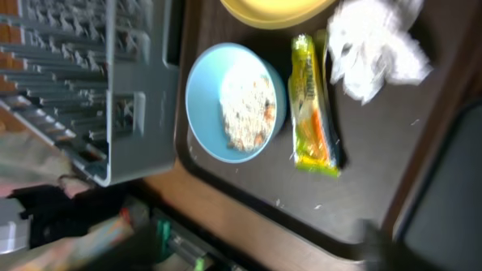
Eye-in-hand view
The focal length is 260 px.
Relative to the end effector, the white tissue falls on the right.
To face the blue bowl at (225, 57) head-on, the hand should translate 0.034 m left and 0.041 m up.
The forward offset of the blue bowl from the gripper's fingertips along the gripper's axis is 0.213 m.
